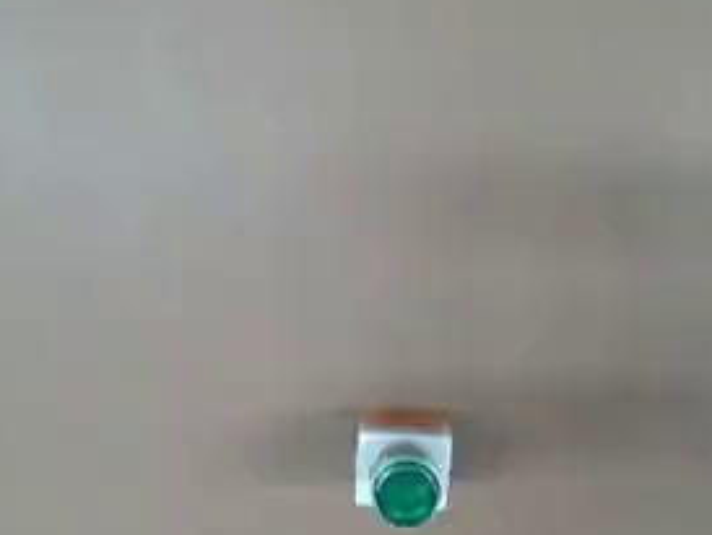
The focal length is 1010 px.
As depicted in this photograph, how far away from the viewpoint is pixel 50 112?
42.5 cm

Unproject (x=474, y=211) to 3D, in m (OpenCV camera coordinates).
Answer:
(0.050, -0.023, 0.428)

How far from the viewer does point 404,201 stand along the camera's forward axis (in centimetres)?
42.8

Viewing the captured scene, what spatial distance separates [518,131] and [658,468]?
16.1cm

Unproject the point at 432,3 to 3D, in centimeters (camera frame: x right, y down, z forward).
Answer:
(3.2, -10.6, 42.0)

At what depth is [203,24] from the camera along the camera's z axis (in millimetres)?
421

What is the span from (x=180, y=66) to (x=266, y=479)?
7.01 inches

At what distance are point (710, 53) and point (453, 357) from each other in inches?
6.49

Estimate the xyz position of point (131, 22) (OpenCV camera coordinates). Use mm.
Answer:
(-90, -98, 421)

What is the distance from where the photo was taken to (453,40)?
0.42m

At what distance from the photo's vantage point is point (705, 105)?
0.42 metres

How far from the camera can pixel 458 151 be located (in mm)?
426

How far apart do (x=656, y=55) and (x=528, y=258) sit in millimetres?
98

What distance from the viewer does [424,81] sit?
42.3 centimetres

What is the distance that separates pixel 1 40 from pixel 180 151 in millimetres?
83

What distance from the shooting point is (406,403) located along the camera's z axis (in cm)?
43.6

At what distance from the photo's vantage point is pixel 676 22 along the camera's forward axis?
16.53 inches

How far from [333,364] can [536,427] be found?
0.09 m
